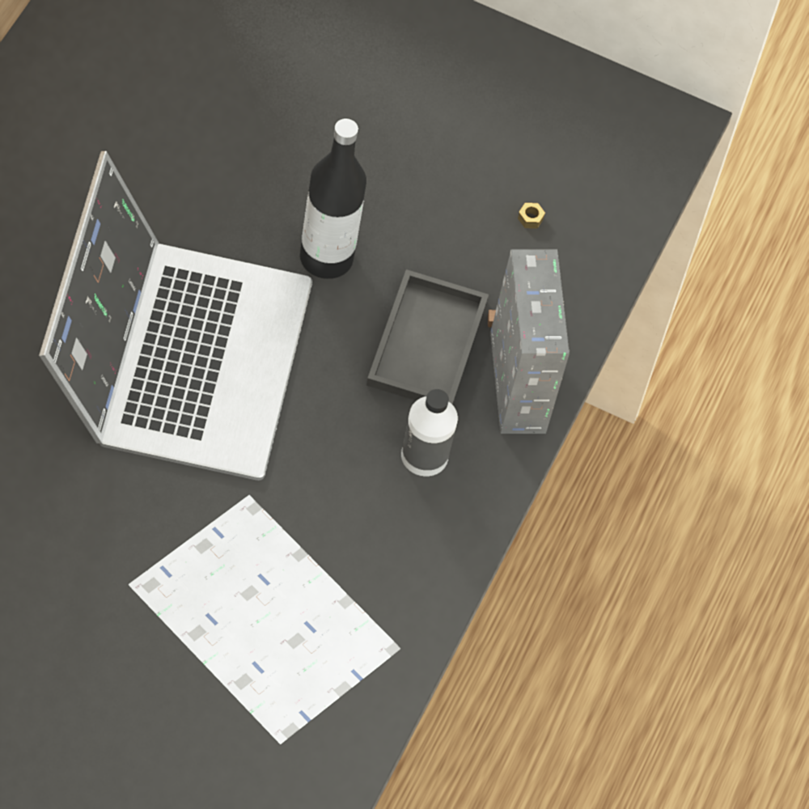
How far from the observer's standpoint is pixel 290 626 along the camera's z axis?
150.61 inches

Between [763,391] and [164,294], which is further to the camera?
[763,391]

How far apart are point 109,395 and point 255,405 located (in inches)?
7.75

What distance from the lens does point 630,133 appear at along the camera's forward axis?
169.55 inches

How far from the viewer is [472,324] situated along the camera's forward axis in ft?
13.446

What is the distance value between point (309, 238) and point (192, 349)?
0.224 metres

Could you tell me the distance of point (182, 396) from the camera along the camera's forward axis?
3974 mm

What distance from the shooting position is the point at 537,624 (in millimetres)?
4874

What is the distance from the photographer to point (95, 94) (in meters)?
4.237

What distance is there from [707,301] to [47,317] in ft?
5.238

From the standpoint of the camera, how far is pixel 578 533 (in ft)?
16.314

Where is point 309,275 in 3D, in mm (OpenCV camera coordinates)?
(-133, -180, 4115)

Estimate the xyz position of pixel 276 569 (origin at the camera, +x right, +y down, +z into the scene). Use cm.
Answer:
(-16.8, 21.6, 386.7)

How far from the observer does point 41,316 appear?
4031 millimetres

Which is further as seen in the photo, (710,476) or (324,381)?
(710,476)

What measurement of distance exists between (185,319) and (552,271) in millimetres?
516

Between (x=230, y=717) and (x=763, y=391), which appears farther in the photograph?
(x=763, y=391)
